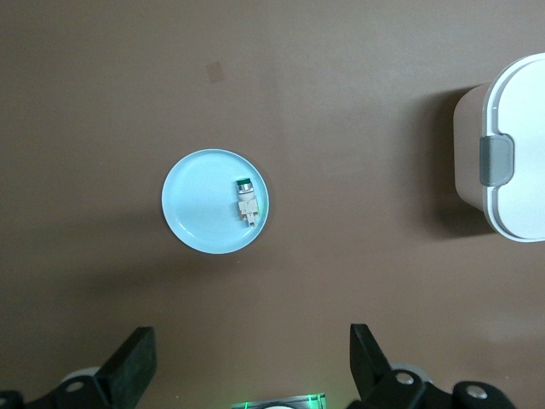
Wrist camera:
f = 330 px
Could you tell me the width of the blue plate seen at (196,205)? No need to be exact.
19 cm
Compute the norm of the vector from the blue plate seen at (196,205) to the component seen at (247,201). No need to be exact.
10 cm
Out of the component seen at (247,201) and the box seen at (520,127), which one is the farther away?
The component
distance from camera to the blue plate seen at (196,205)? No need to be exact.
58 cm
